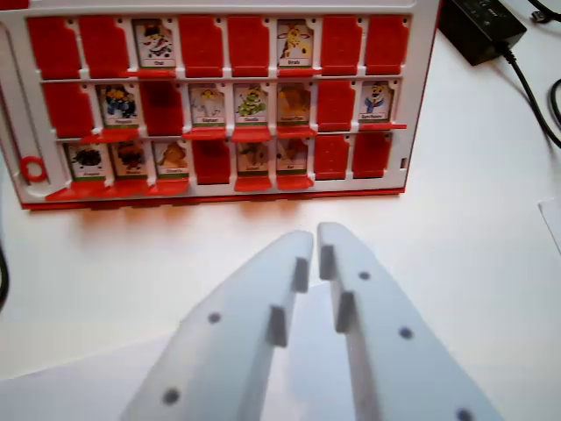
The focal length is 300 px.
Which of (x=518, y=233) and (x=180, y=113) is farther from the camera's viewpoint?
(x=518, y=233)

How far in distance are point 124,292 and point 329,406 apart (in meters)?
0.16

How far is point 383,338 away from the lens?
6.0 cm

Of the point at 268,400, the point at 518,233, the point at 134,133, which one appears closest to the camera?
the point at 268,400

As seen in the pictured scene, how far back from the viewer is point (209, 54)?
20.7 cm

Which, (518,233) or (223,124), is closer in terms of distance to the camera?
(223,124)

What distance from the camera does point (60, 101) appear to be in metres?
0.21

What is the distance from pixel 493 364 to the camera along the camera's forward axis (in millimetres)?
213

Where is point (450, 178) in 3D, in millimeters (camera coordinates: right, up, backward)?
(150, 21, -273)

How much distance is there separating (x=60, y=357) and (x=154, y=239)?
0.322 feet

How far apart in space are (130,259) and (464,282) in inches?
10.18

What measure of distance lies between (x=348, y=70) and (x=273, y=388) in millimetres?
221

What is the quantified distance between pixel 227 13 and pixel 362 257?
0.19 meters

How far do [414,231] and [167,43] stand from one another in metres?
0.23

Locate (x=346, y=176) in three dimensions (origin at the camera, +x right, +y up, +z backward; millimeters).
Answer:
(51, 20, -249)

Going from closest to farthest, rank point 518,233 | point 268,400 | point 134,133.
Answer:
point 268,400 → point 134,133 → point 518,233

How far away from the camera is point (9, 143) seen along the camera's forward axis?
217mm

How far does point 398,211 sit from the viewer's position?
0.26m

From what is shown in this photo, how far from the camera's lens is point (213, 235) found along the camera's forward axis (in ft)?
0.80

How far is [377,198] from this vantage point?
26.3 centimetres

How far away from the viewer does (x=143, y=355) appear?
20.8 centimetres

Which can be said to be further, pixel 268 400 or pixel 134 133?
pixel 134 133

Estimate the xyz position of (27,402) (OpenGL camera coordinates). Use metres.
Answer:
(-0.168, -0.132, -0.193)
